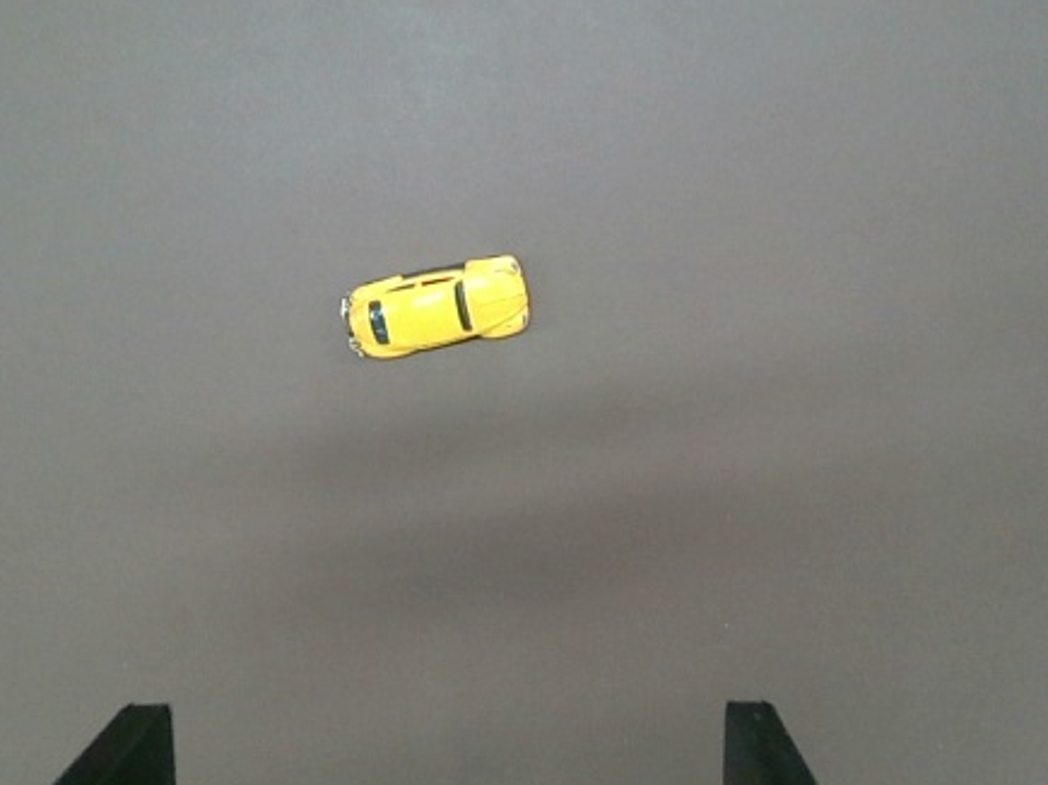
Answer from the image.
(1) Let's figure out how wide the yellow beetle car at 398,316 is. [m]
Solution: approx. 0.045 metres
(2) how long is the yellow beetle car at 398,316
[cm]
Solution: approx. 11.0 centimetres
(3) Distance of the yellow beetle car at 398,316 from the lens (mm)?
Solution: approx. 540 millimetres
